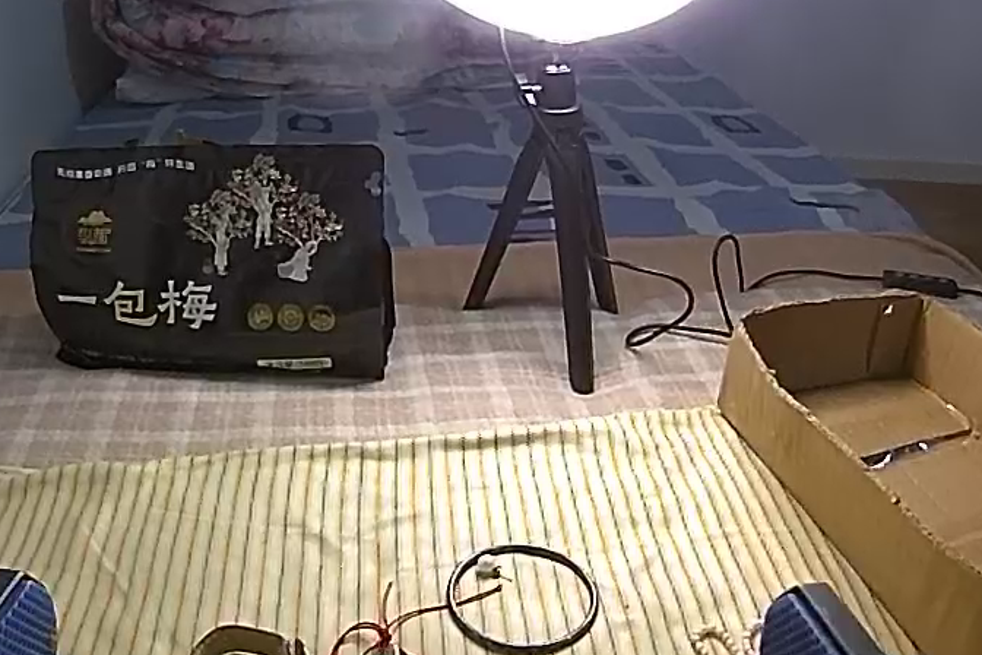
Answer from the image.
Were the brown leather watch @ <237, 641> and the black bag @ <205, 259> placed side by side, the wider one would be the black bag.
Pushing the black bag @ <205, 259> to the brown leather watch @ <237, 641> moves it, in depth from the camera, closer
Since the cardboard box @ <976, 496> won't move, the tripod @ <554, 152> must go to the right in the image to meet it.
